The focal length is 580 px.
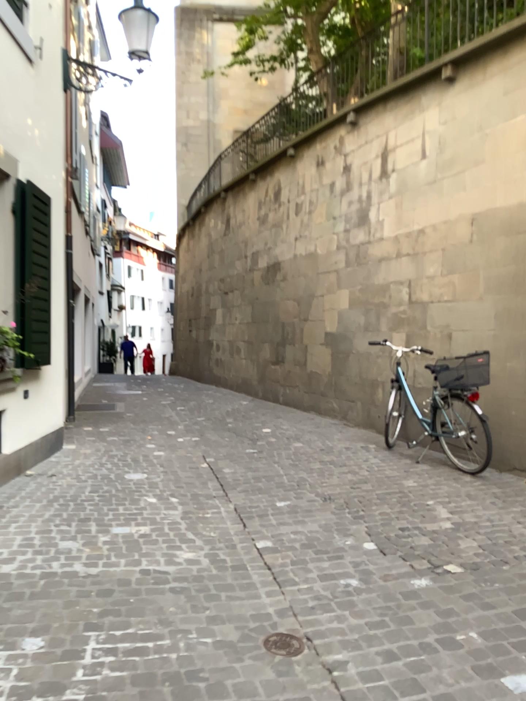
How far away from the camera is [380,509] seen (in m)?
4.03

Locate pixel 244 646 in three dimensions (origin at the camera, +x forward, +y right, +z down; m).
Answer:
(2.33, -0.07, 1.23)

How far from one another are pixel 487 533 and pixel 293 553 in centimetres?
123

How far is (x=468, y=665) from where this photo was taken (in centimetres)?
221

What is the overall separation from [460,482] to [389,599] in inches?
84.2

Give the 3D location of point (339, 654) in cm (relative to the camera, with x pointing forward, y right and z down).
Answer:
(230, 31, 125)

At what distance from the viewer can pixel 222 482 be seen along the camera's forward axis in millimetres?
4750

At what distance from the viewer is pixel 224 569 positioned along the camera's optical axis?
3.07 m

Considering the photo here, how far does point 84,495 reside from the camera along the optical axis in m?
4.14

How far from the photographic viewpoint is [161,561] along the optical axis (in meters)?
3.11

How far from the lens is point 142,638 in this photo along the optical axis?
2.33 metres

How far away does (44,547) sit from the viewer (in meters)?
3.19

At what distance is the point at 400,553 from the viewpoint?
3271 millimetres

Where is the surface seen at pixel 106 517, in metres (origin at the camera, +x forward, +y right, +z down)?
(3.73, -1.00, 1.13)
